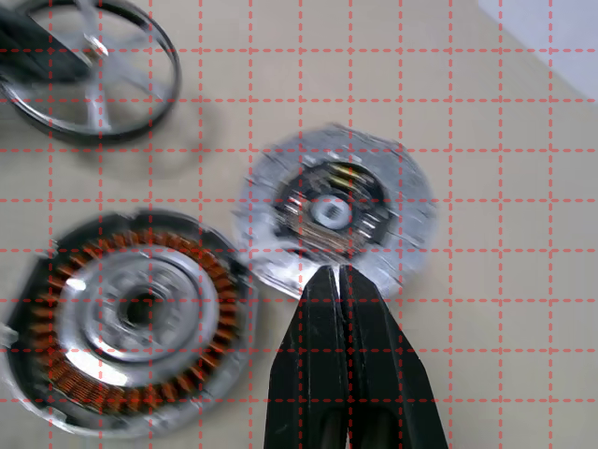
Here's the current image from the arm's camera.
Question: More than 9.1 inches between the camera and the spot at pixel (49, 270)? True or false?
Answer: false

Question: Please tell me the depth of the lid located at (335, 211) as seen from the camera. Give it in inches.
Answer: approximately 6.6 inches

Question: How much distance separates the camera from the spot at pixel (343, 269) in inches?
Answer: approximately 3.6 inches

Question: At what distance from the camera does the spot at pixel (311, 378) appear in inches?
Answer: approximately 2.5 inches

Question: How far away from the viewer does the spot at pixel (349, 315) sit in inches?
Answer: approximately 3.0 inches

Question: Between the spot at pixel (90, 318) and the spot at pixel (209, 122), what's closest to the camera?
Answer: the spot at pixel (90, 318)

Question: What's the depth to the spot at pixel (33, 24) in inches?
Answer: approximately 6.5 inches

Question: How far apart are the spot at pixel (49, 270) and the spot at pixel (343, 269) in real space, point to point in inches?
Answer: approximately 4.7 inches

